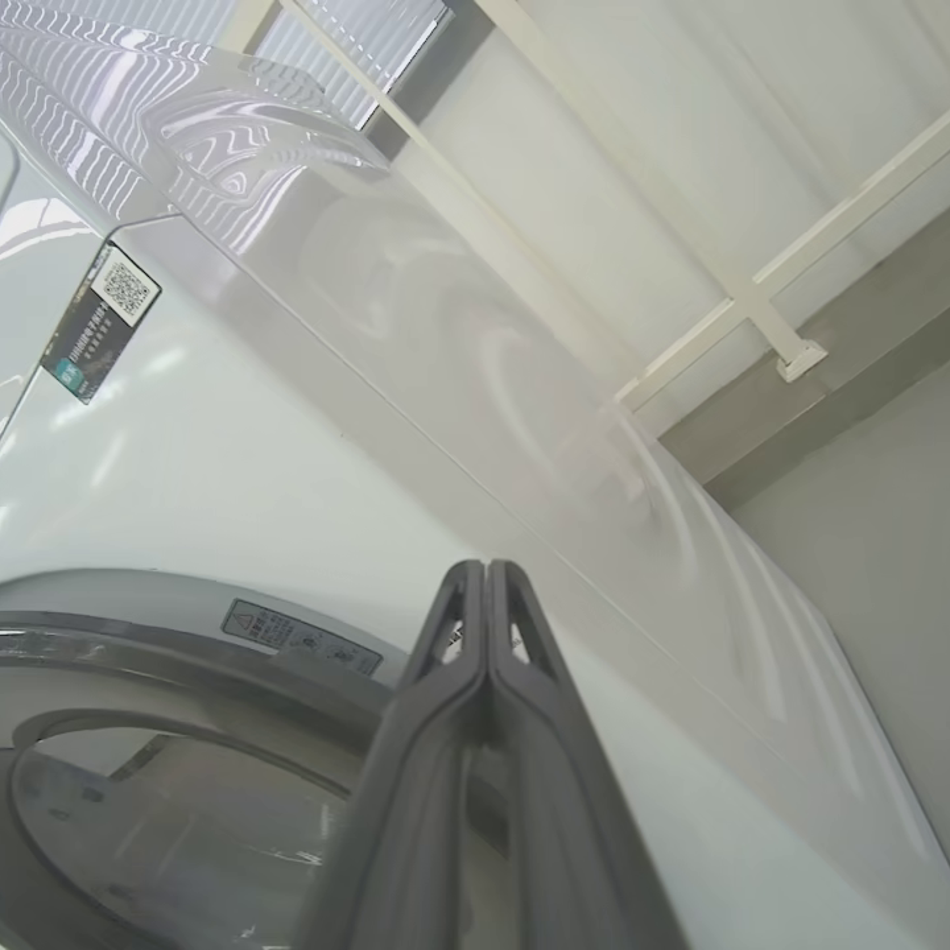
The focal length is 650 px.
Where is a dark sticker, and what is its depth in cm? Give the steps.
Location: (255, 622)
Edges: (228, 614), (379, 662)
Size in pixels = √((379 - 228)² + (662 - 614)²) = 158 px
Actual size ≈ 7.2 cm
Depth = focal length × actual size / size in pixels = 650 × 7.2 / 158 = 29.6 cm
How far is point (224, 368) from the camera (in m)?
0.232
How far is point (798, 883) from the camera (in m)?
0.321
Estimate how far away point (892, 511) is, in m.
0.820
